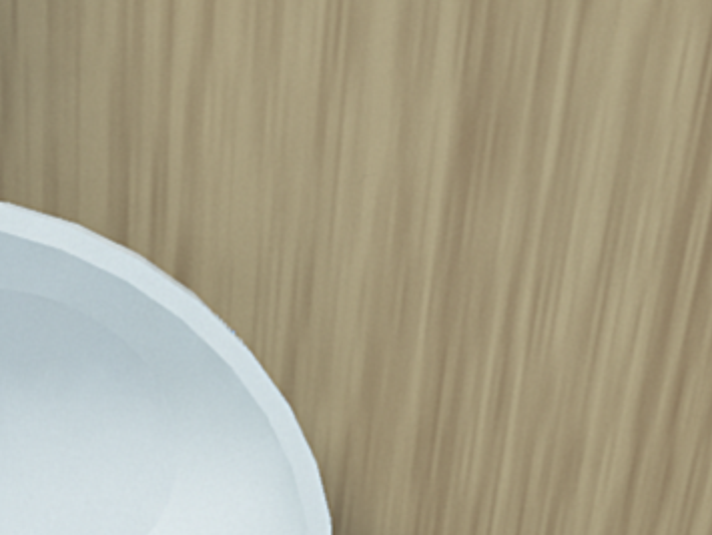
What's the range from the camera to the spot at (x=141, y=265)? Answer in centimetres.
14.2
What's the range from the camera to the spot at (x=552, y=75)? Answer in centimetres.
16.4
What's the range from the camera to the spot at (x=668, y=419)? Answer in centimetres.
18.5
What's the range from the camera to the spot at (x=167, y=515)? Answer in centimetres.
18.7
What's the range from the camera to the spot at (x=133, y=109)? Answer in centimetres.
16.7
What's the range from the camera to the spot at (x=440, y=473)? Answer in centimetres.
18.9
